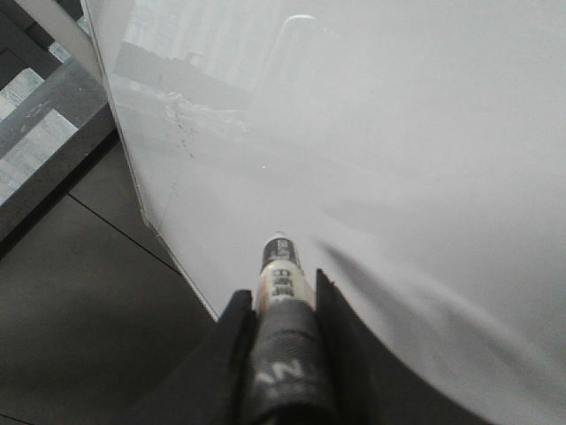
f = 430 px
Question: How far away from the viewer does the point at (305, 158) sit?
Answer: Estimated at 22.5 cm.

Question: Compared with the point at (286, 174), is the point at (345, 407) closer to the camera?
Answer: Yes

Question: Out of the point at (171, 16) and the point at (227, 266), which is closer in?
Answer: I'd say the point at (171, 16).

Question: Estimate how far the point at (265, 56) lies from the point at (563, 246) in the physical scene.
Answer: Roughly 16.2 cm.

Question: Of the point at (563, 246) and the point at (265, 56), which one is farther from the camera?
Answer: It's the point at (265, 56).

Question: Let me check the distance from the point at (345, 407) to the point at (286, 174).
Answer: 18.9 cm or so.

